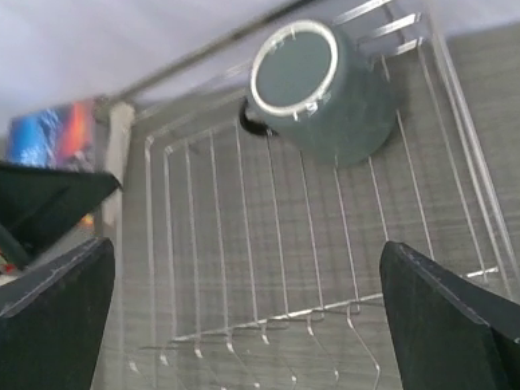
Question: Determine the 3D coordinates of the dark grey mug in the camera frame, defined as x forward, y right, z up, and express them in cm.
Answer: 35.0, 4.1, 6.3

